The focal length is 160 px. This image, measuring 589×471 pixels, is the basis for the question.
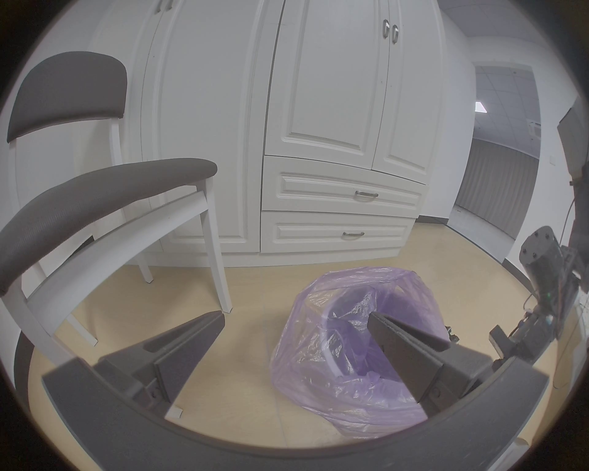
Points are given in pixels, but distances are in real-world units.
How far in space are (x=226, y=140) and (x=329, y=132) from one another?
317 millimetres

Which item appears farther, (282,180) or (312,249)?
(312,249)

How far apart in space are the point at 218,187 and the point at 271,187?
0.173 m

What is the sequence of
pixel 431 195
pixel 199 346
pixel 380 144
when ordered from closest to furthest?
1. pixel 199 346
2. pixel 380 144
3. pixel 431 195

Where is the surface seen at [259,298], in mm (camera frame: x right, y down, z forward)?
(-122, 221, 534)

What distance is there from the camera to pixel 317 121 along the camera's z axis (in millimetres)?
427

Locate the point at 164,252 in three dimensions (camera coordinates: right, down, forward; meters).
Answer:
(-0.525, 0.067, 0.531)

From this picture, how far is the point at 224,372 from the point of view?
0.993 feet

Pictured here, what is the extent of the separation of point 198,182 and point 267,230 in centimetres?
34.1

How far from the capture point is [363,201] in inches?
23.60

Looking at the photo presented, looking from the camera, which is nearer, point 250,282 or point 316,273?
point 250,282

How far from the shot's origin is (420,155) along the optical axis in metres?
0.547

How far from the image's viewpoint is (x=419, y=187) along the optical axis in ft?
2.041

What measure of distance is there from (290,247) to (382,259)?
55.0cm

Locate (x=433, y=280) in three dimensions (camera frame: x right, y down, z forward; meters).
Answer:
(0.774, 0.251, 0.689)

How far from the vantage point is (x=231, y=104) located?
352 mm

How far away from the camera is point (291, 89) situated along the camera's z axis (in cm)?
36.2

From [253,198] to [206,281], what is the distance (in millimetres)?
369

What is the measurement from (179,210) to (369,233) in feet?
2.368

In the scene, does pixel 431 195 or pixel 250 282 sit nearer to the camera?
pixel 250 282

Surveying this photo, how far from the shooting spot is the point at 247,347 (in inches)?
14.71

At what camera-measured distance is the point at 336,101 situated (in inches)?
15.81

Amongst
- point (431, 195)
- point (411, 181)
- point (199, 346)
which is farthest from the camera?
point (431, 195)
